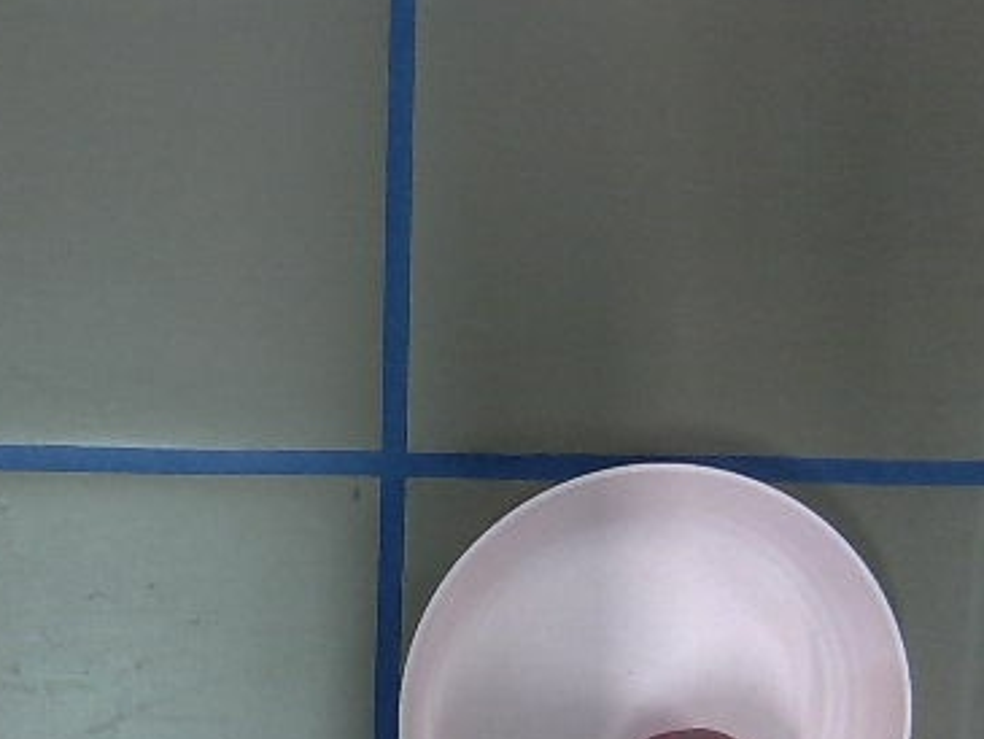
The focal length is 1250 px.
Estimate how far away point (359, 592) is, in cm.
50.6
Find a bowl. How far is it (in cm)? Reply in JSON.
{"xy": [648, 600], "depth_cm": 50.2}
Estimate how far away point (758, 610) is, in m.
0.503
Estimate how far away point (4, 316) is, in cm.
49.2
